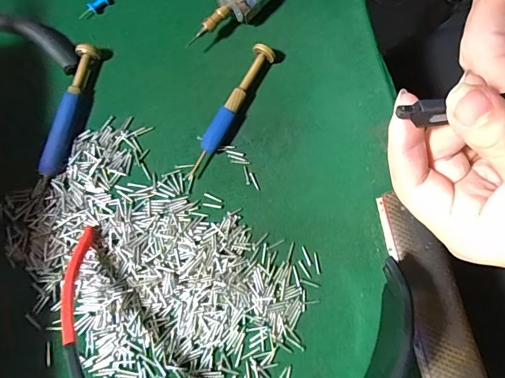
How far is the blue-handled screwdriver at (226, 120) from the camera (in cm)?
25.9
